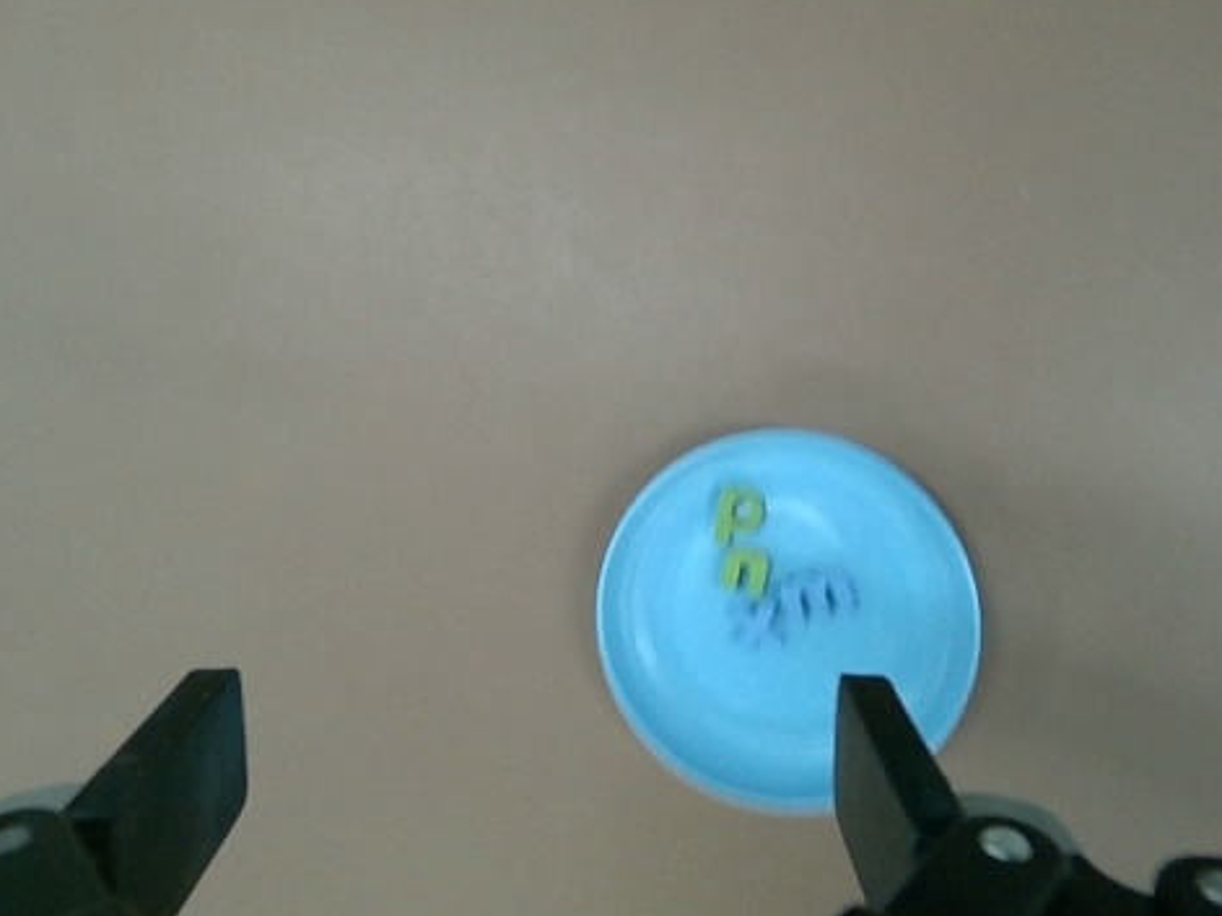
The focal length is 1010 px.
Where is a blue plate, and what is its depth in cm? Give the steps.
Pixel: (782, 561)
Edges: (624, 708), (948, 523)
Span in pixels = √((948 − 624)² + (708 − 523)²) = 373 px
Actual span ≈ 20.0 cm
Distance from the camera = focal length × actual span / span in pixels = 1010 × 20.0 / 373 = 54.2 cm
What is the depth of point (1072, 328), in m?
0.529
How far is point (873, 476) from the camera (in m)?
0.533
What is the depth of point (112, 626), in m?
0.634
